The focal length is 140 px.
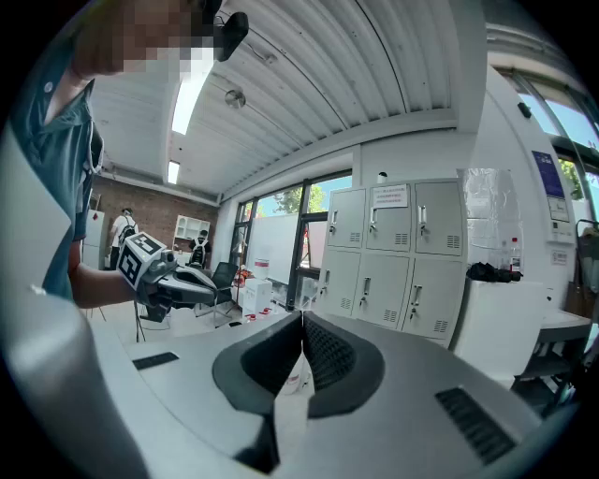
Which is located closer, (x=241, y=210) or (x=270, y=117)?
(x=270, y=117)

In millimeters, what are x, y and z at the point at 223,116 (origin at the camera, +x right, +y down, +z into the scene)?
(-1098, -1704, 1457)

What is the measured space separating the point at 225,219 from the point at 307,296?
3.44m

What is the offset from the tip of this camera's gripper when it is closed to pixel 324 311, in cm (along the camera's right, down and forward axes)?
(17.7, 49.9, 88.4)

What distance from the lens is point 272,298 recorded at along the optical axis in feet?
8.37

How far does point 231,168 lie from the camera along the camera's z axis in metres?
2.88

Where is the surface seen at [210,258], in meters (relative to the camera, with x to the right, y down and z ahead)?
(-3.070, 0.690, 4.230)

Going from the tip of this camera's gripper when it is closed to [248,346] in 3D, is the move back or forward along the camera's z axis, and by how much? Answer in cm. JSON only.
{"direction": "back", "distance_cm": 5.2}

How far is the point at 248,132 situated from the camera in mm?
1807

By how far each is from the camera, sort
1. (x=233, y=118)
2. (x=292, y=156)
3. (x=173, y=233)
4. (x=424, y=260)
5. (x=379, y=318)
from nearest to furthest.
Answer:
(x=424, y=260) < (x=379, y=318) < (x=233, y=118) < (x=292, y=156) < (x=173, y=233)

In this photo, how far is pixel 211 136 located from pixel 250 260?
2719mm

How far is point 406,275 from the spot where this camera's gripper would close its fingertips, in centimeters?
85.5

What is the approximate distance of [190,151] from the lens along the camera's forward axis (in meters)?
2.15

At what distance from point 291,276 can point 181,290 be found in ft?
7.21

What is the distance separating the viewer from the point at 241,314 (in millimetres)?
2334

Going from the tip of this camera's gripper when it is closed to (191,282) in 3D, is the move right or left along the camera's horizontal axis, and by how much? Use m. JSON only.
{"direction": "left", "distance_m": 0.211}

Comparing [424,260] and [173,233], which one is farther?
[173,233]

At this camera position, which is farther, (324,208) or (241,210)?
(241,210)

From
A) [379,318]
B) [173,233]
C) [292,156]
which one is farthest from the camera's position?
[173,233]

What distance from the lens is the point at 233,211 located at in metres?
4.08

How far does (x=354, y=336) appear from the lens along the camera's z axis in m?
0.06

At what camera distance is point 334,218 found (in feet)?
3.57

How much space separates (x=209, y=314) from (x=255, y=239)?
191.8cm

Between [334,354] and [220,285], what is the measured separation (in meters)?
2.54

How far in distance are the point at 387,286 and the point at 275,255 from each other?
7.404ft

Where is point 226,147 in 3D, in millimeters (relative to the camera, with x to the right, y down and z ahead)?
(-1380, -1658, 2136)

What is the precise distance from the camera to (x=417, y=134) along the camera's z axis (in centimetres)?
110.7
